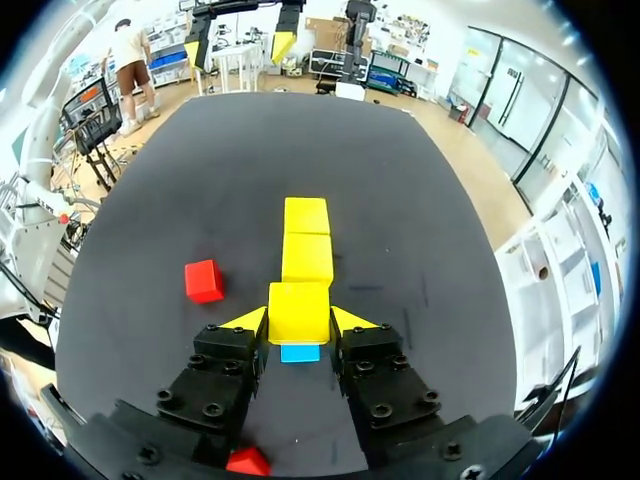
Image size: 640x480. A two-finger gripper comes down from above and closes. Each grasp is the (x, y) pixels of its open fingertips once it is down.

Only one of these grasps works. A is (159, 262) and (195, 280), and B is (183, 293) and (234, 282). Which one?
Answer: B

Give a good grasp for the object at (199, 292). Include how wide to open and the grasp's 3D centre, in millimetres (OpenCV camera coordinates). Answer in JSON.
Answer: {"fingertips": [[184, 290], [232, 280]], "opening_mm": 53, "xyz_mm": [-97, 53, 190]}

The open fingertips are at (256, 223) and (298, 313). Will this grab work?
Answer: No

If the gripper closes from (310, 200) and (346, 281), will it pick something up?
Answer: No

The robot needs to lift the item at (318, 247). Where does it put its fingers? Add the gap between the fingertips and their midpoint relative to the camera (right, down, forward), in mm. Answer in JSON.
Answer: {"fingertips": [[268, 254], [336, 256]], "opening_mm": 52, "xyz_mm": [-2, 18, 161]}

